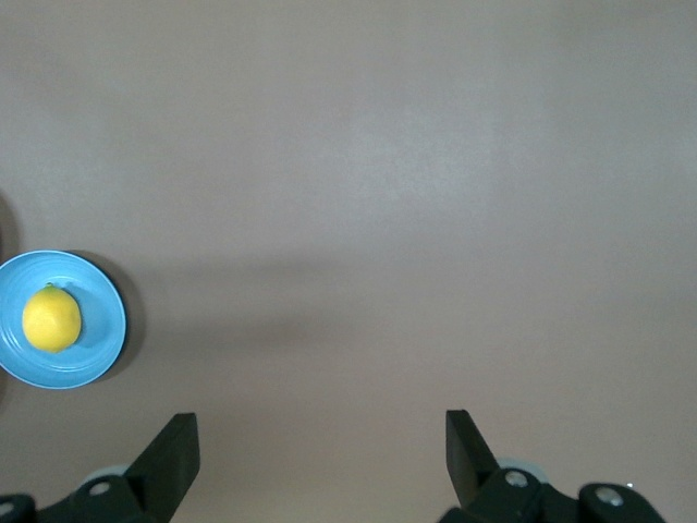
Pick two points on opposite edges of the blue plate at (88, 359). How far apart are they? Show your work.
Real size ~ 19.5 cm
Opposite edges: (63, 252), (63, 388)
Apparent size = 388 - 252 = 136 px
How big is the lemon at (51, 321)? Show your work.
Real size ~ 7.8 cm
Opposite edges: (29, 299), (73, 343)
Apparent size = sqrt((73 - 29)**2 + (343 - 299)**2) = 62 px
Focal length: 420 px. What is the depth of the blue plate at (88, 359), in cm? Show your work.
Distance from the camera = focal length * real size / apparent size = 420 * 19.5 / 136 = 60.2 cm
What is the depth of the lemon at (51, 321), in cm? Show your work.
Distance from the camera = focal length * real size / apparent size = 420 * 7.8 / 62 = 52.8 cm
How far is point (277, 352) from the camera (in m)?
0.62
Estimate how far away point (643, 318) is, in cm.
62.7
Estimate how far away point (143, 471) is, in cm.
11.3
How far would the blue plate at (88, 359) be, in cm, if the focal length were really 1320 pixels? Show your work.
Distance from the camera = focal length * real size / apparent size = 1320 * 19.5 / 136 = 189.3 cm
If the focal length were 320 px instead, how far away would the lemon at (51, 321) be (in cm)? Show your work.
Distance from the camera = focal length * real size / apparent size = 320 * 7.8 / 62 = 40.3 cm
